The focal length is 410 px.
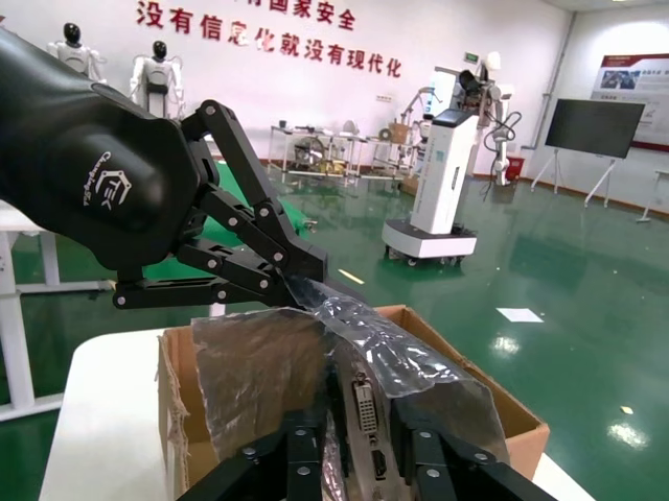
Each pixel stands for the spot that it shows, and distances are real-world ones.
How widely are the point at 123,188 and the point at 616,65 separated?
332.87 inches

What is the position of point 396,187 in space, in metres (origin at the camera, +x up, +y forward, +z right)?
(1.031, 6.417, 0.937)

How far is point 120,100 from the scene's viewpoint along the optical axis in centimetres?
19.0

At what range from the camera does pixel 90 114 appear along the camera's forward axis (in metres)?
0.183

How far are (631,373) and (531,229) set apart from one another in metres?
3.143

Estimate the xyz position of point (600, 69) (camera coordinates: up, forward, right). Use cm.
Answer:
(307.7, 676.6, 440.8)

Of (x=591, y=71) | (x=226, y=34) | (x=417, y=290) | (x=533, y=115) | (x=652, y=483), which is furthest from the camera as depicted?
(x=533, y=115)

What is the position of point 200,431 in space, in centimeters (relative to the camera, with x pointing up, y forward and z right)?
(-21.8, 49.6, -16.6)

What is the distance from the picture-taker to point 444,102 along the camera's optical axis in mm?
7160

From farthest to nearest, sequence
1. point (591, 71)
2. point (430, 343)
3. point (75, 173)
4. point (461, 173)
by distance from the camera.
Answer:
point (591, 71)
point (461, 173)
point (430, 343)
point (75, 173)

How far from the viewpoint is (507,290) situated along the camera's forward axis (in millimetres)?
3048

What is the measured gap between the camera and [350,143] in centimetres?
640.1

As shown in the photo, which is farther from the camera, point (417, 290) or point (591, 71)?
point (591, 71)

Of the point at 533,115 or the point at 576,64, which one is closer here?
the point at 576,64

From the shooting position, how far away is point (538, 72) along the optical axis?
7.524 metres

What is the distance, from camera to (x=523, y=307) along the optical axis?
2.814 m

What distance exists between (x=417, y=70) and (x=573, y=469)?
663.4cm

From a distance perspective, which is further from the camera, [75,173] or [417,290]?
[417,290]

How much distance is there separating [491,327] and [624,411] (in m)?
0.771

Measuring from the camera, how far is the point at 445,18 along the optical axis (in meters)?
6.694

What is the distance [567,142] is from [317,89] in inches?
171.32

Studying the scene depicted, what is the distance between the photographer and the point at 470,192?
7017 millimetres

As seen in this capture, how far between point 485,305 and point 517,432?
98.57 inches
